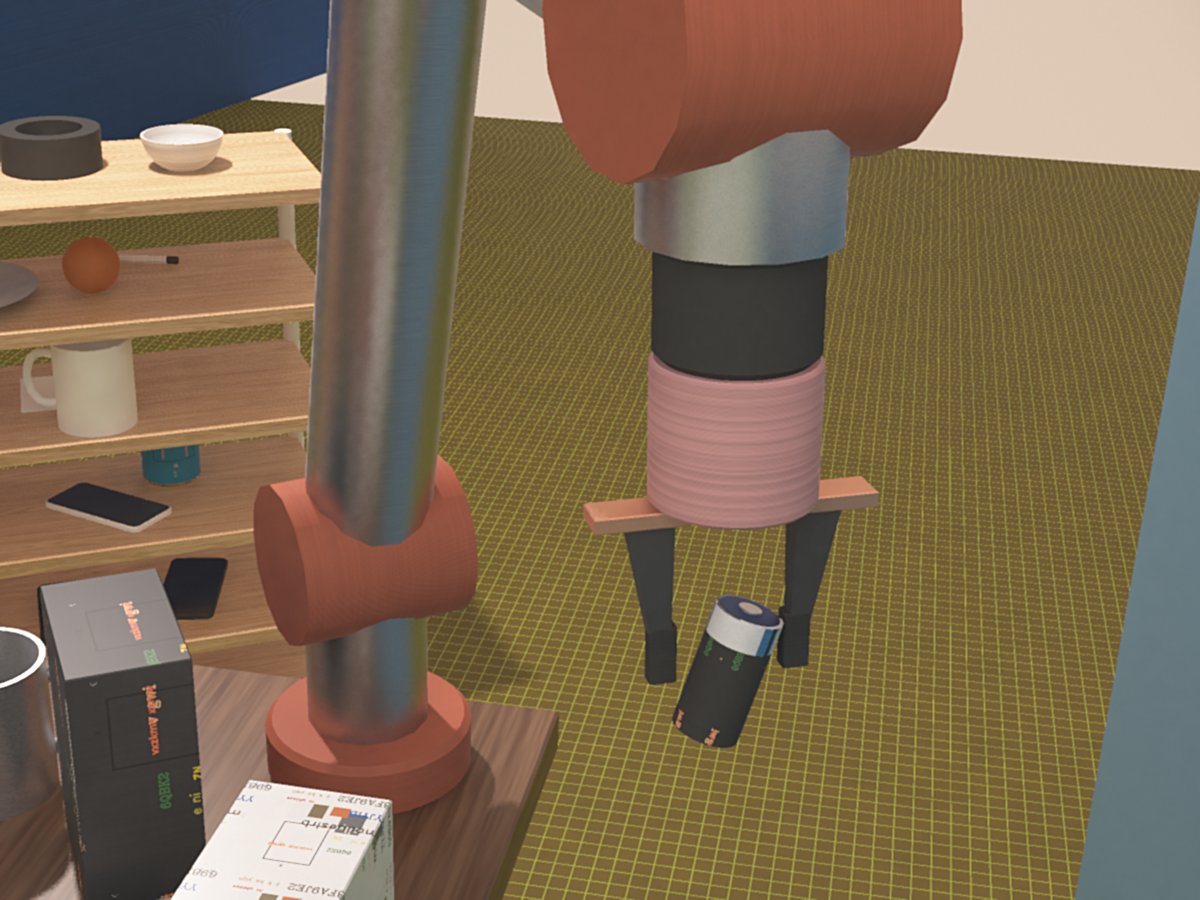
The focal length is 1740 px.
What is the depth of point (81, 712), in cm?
83.7
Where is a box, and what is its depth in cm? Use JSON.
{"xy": [125, 734], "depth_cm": 85.1}
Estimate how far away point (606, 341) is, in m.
3.642
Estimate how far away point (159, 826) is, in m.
0.880
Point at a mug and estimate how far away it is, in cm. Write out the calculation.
Pixel: (25, 725)
Edge pixels: (29, 811), (30, 634)
Apparent size = √((30 − 29)² + (811 − 634)²) = 177 px
True size ≈ 10.0 cm
Distance from the camera = focal length × true size ÷ apparent size = 1740 × 10.0 ÷ 177 = 98.3 cm
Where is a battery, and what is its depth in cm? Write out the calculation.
Pixel: (727, 671)
Edge pixels: (700, 742), (753, 601)
Apparent size = √((753 − 700)² + (742 − 601)²) = 151 px
True size ≈ 5.5 cm
Distance from the camera = focal length × true size ÷ apparent size = 1740 × 5.5 ÷ 151 = 63.4 cm
